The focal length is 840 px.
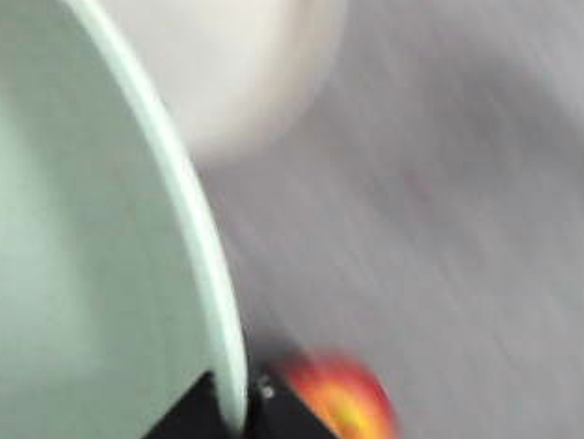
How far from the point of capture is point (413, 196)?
0.60 meters

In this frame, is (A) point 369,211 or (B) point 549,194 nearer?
(A) point 369,211

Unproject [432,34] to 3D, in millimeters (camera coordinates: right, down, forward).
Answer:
(113, -150, 693)

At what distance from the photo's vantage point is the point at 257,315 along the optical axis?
20.22 inches

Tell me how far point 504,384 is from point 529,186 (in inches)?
6.55

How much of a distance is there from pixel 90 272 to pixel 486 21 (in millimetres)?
638

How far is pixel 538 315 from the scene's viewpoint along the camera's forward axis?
1.942 ft

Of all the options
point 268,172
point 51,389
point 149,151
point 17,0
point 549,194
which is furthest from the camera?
point 549,194

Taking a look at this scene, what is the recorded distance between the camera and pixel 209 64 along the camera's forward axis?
0.50 m

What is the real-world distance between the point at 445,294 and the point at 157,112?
481mm

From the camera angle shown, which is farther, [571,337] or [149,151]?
[571,337]

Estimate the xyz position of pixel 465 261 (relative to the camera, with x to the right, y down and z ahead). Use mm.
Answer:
(120, 29, 592)

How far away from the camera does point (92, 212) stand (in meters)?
0.14

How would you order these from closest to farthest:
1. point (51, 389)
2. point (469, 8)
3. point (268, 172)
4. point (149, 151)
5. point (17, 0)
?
point (149, 151), point (17, 0), point (51, 389), point (268, 172), point (469, 8)

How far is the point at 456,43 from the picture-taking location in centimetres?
69.8

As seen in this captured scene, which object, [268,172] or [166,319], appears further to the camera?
[268,172]

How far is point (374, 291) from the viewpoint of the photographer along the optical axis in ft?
1.81

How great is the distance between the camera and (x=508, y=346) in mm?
569

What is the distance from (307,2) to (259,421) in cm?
40.5

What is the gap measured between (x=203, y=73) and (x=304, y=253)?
0.438 feet

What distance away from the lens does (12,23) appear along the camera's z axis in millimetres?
138

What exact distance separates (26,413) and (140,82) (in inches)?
3.17

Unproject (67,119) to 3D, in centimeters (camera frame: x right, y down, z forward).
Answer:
(-3.8, -1.7, 14.0)
